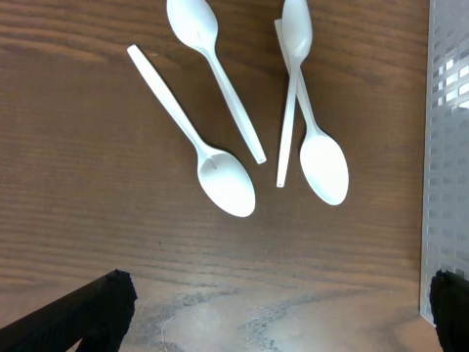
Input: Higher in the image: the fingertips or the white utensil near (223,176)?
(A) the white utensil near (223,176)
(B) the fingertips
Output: A
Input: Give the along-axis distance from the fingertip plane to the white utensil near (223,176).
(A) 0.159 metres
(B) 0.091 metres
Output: A
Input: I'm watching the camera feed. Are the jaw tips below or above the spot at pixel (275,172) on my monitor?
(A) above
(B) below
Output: B
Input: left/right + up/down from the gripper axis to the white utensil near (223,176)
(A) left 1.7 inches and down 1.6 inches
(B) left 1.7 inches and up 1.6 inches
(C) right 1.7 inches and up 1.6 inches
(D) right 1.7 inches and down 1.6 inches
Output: A
